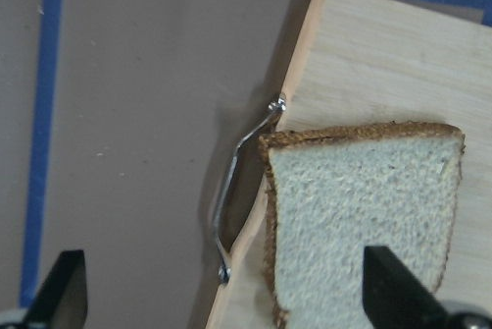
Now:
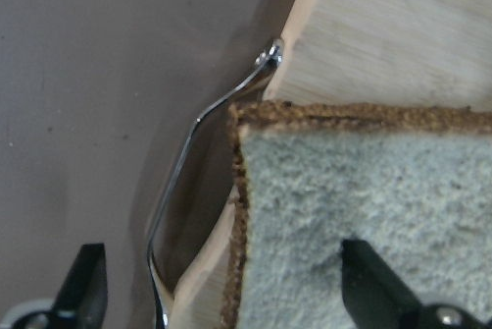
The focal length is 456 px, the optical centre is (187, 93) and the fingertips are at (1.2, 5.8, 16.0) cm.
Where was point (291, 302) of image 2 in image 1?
[306, 247]
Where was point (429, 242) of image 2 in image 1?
[381, 201]
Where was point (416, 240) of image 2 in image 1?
[374, 201]
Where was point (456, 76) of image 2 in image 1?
[385, 104]
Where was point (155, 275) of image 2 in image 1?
[219, 243]
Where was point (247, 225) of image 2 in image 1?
[276, 204]
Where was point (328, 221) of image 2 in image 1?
[323, 197]
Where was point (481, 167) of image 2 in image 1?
[403, 155]
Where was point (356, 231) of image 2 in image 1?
[340, 201]
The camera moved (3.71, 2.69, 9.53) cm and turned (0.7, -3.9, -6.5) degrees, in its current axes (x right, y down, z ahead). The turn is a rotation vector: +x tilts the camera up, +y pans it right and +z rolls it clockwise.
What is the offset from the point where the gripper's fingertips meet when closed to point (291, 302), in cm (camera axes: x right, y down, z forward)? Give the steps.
In image 1: (306, 247)
Lens distortion: small
With the camera's turn undone = (306, 247) rotated by (-0.7, 3.9, 6.5) degrees = (321, 271)
Shift in y = 271 - 302 = -31 px
Pixels from centre = 271 - 93 = 178 px
Depth = (focal length · move down - pixels from centre · move ahead) / shift = (456 · 2.69 - 178 · 9.53) / (-31) = (1226.64 - 1696.34) / (-31) = -469.7 / (-31) = 15.2 cm
Right of the camera = (x - centre x) · depth / focal length = (291 - 187) · 15.2 / 456 = 3.5 cm
Down from the camera = (y - centre y) · depth / focal length = (302 - 93) · 15.2 / 456 = 7.0 cm
Offset = (right, down, depth) - fingertips = (3.5, 7.0, 15.2) - (1.2, 5.8, 16.0) = (2.3, 1.2, -0.8) cm
Is that point where the fingertips would close? maybe
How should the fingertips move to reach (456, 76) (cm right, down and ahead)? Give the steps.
In image 1: (385, 104)
Lens distortion: small
With the camera's turn undone = (385, 104) rotated by (-0.7, 3.9, 6.5) degrees = (420, 135)
Shift in y = 135 - 76 = 59 px
Pixels from centre = 135 - 93 = 42 px
Depth = (focal length · move down - pixels from centre · move ahead) / shift = (456 · 2.69 - 42 · 9.53) / 59 = (1226.64 - 400.26) / 59 = 826.38 / 59 = 14.0 cm
Right of the camera = (x - centre x) · depth / focal length = (456 - 187) · 14.0 / 456 = 8.3 cm
Down from the camera = (y - centre y) · depth / focal length = (76 - 93) · 14.0 / 456 = -0.5 cm
Offset = (right, down, depth) - fingertips = (8.3, -0.5, 14.0) - (1.2, 5.8, 16.0) = (7.1, -6.3, -2.0) cm
Is that point where the fingertips would close? no
